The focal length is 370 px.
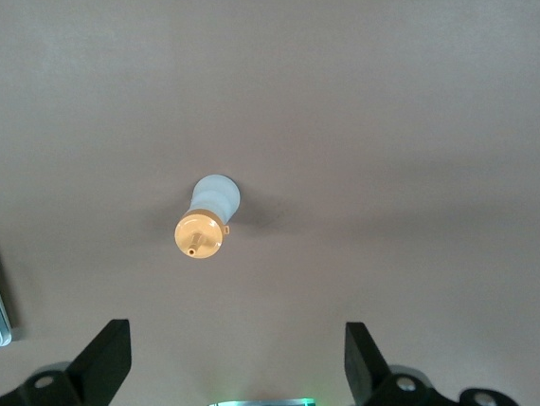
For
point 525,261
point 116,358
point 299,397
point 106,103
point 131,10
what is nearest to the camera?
point 116,358

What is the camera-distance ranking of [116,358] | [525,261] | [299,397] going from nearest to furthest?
[116,358] < [525,261] < [299,397]

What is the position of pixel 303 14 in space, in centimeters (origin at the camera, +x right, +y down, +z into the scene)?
(4.5, -25.0, 48.1)

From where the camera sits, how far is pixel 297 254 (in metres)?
0.58

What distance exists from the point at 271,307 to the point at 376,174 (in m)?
0.28

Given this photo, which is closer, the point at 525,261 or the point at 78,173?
the point at 78,173

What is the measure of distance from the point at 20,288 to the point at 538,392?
3.021 feet

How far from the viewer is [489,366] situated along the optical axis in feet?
2.14

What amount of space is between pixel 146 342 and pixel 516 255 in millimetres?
630

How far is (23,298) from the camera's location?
23.83 inches

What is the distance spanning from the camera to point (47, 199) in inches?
21.86

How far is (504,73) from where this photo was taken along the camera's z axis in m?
0.51

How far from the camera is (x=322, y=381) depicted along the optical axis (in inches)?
25.93

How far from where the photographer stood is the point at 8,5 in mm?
475

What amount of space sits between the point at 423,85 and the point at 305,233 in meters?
0.27

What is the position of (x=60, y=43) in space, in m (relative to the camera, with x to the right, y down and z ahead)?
(-0.287, -0.219, 0.489)

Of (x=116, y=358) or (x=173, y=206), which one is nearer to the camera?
(x=116, y=358)

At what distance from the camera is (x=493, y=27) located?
487mm

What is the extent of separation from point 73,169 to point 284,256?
0.35 meters

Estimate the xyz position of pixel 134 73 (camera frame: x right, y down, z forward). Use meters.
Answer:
(-0.189, -0.180, 0.502)

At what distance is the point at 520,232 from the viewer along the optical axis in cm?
57.6

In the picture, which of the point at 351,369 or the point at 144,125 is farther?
the point at 144,125

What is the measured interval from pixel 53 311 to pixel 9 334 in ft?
0.25
